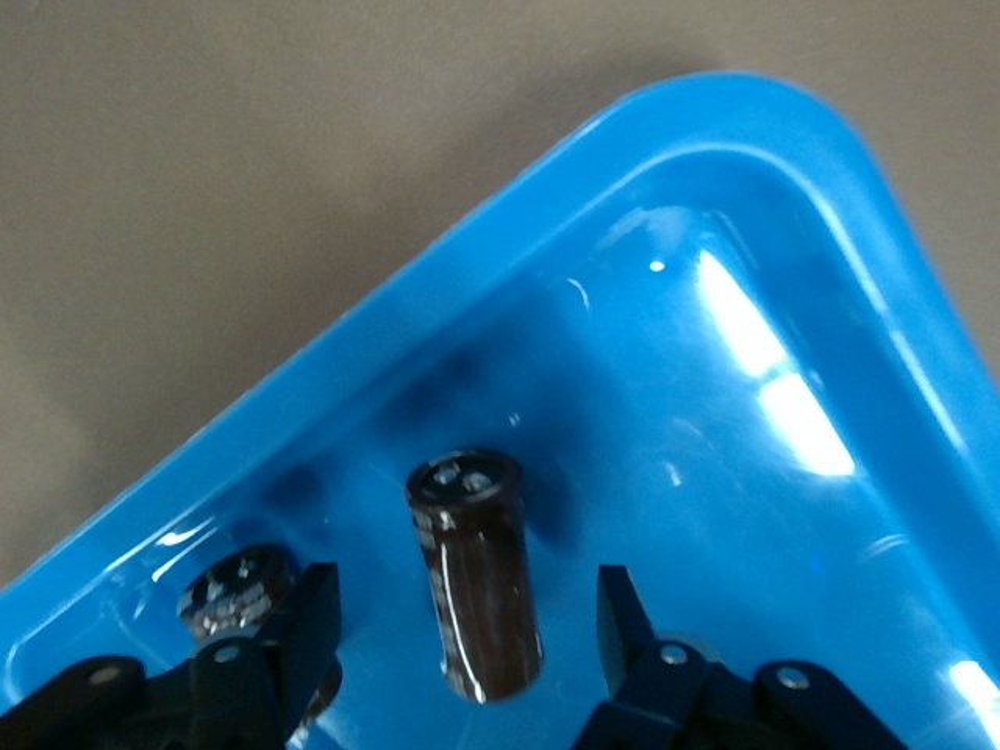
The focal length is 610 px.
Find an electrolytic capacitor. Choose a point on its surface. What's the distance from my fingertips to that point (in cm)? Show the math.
Where the fingertips would meet: pixel (466, 610), depth ≈ 16.4 cm
Electrolytic capacitor: pixel (466, 507), depth ≈ 13.8 cm
Ahead = object depth - fingertip depth = 13.8 - 16.4 = -2.6 cm
Right of the fingertips ≈ 0.2 cm
Down from the fingertips ≈ -3.4 cm
Straight-line distance = sqrt(ahead^2 + right^2 + down^2) = sqrt((-2.6)^2 + 0.2^2 + (-3.4)^2) = 4.3 cm
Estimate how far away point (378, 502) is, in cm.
17.0
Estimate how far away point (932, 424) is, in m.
0.126
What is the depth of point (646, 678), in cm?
10.4
